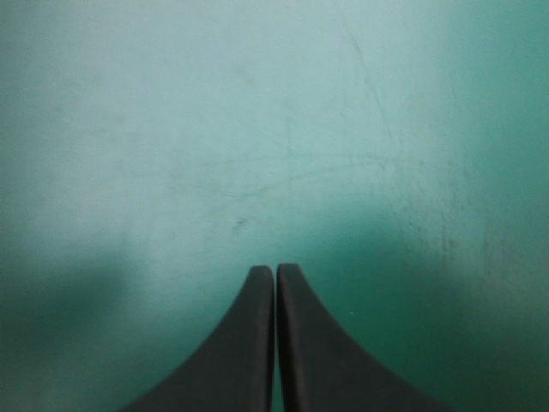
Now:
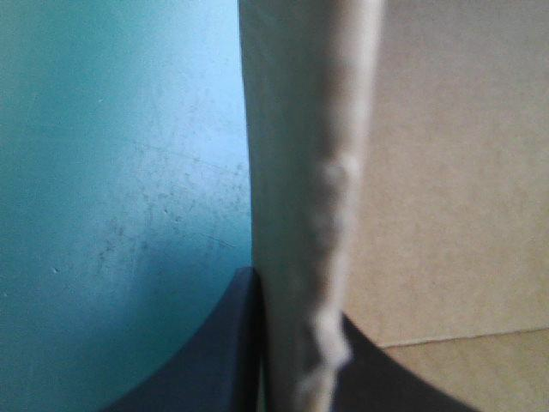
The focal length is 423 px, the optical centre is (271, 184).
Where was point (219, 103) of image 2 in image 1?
[426, 93]
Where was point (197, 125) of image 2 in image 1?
[416, 123]
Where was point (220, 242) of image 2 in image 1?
[454, 241]
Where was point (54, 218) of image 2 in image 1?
[341, 254]
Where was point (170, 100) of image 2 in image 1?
[392, 99]
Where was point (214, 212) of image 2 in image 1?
[445, 212]
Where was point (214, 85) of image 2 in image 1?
[420, 73]
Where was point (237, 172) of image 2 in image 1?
[451, 166]
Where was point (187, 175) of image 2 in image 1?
[420, 179]
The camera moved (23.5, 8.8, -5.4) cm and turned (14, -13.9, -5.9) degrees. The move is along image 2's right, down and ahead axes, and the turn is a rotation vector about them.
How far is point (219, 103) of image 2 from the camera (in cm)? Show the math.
Match in image 1: (426, 93)
Lens distortion: small
Without the rotation = (426, 93) rotated by (-14, 13.9, 5.9) degrees = (557, 217)
Shift in x = 557 - 219 = 338 px
Pixels from centre = 557 - 271 = 286 px
Depth = (focal length * move right - pixels from centre * move ahead) / shift = (423 * 23.5 - 286 * (-5.4)) / 338 = (9940.5 - (-1544.4)) / 338 = 11484.9 / 338 = 34.0 cm
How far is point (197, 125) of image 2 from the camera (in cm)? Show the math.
Match in image 1: (416, 123)
Lens distortion: small
Without the rotation = (416, 123) rotated by (-14, 13.9, 5.9) degrees = (545, 249)
Shift in x = 545 - 197 = 348 px
Pixels from centre = 545 - 271 = 274 px
Depth = (focal length * move right - pixels from centre * move ahead) / shift = (423 * 23.5 - 274 * (-5.4)) / 348 = (9940.5 - (-1479.6)) / 348 = 11420.1 / 348 = 32.8 cm
